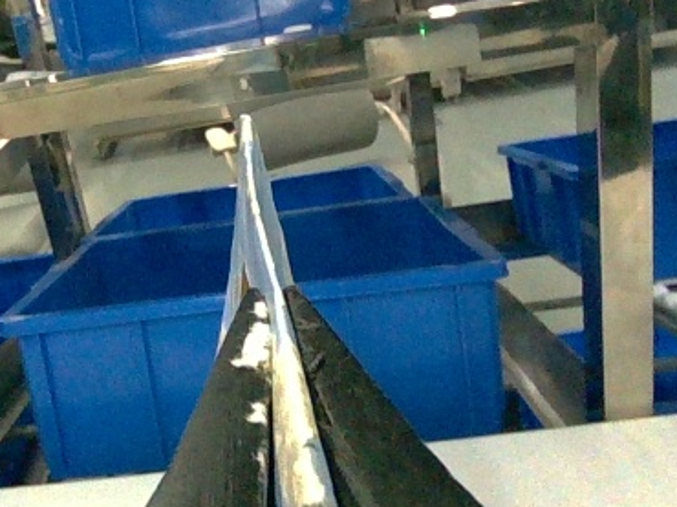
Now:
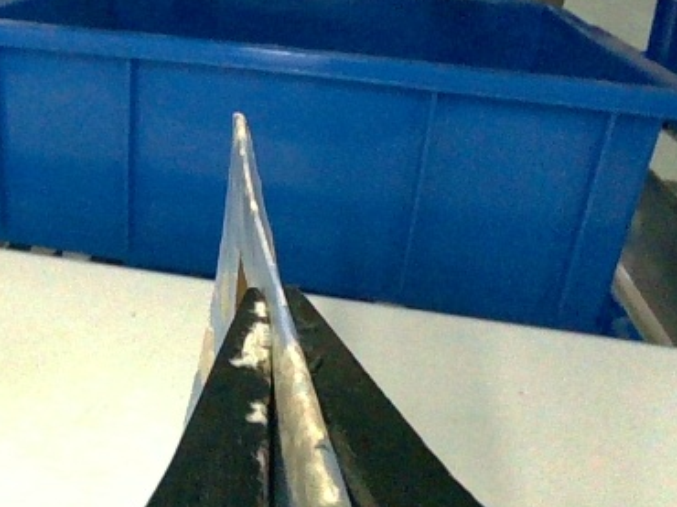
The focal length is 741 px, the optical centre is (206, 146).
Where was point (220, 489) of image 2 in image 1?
on the gripper
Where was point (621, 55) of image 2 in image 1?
[460, 237]
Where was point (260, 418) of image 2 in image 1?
on the gripper
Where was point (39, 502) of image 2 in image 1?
out of view
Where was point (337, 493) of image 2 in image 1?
on the gripper
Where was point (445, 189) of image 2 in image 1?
[370, 359]
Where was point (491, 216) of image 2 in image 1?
[406, 371]
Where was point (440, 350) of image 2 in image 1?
hidden
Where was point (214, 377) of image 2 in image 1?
on the gripper
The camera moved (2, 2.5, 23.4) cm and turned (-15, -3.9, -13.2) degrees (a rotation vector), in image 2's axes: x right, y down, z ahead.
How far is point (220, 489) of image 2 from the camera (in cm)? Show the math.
Same point in image 1: it moves with the camera, so can't triangulate
Depth ≈ 6.4 cm
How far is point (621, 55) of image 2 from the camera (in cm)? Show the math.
Same point in image 1: (460, 237)
Lens distortion: small
Without the rotation = (460, 237) rotated by (15, 3.9, 13.2) degrees = (509, 106)
Parallax in x = 509 - 621 = -112 px
Pixels from centre = 509 - 206 = 303 px
Depth = (focal length · move right - pixels from centre · move ahead) / parallax = (741 · 2 - 303 · 23.4) / (-112) = (1482 - 7090.2) / (-112) = -5608.2 / (-112) = 50.1 cm
